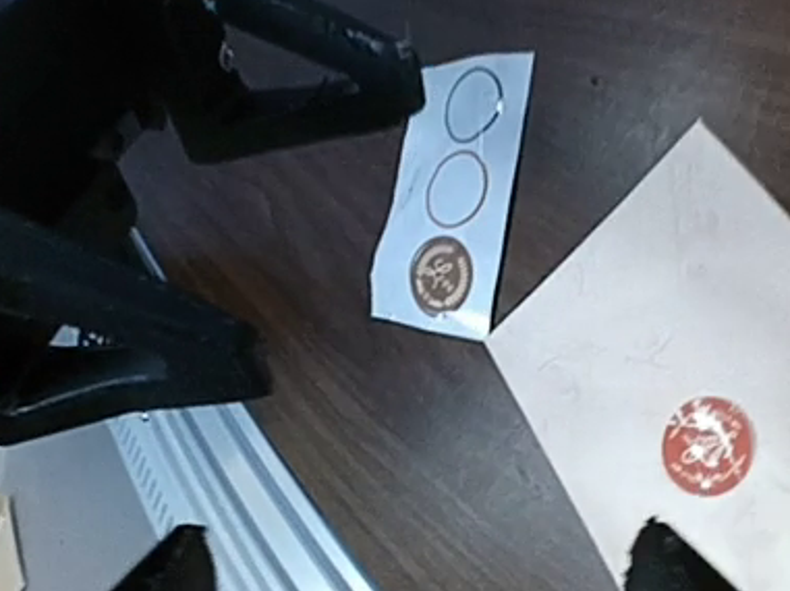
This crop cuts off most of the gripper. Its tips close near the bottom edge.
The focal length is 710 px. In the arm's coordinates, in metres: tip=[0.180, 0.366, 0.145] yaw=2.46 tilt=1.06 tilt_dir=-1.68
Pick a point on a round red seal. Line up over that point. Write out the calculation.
Round red seal: pixel (706, 436)
Going straight down, the gripper lands at: (734, 503)
Error right in the image ≈ -0.008 m
Error up in the image ≈ 0.022 m
Image right, in the arm's axes = (cos(yaw), sin(yaw)) = (cos(2.46), sin(2.46)) = (-0.777, 0.630)
Image up, in the arm's axes = (-sin(yaw), cos(yaw)) = (-0.630, -0.777)
Move = error right × image right + error up × image up = -0.008 × (-0.777, 0.630) + 0.022 × (-0.630, -0.777) = (-0.008, -0.022) m
Target = tip + move = (0.180, 0.366) + (-0.008, -0.022) = (0.172, 0.344) m
Distance to move = √((-0.008)² + (-0.022)²) = 0.023 m
Lined up to begin with (within 0.02 m)? 0.023 ≥ 0.02, so no
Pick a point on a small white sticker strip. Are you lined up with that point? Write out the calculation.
Small white sticker strip: pixel (444, 239)
Going straight down, the gripper lands at: (734, 503)
Error right in the image ≈ -0.105 m
Error up in the image ≈ 0.110 m
Image right, in the arm's axes = (cos(yaw), sin(yaw)) = (cos(2.46), sin(2.46)) = (-0.777, 0.630)
Image up, in the arm's axes = (-sin(yaw), cos(yaw)) = (-0.630, -0.777)
Move = error right × image right + error up × image up = -0.105 × (-0.777, 0.630) + 0.110 × (-0.630, -0.777) = (0.012, -0.152) m
Target = tip + move = (0.180, 0.366) + (0.012, -0.152) = (0.192, 0.214) m
Distance to move = √(0.012² + (-0.152)²) = 0.152 m
Lined up (within 0.02 m)? 0.152 ≥ 0.02, so no
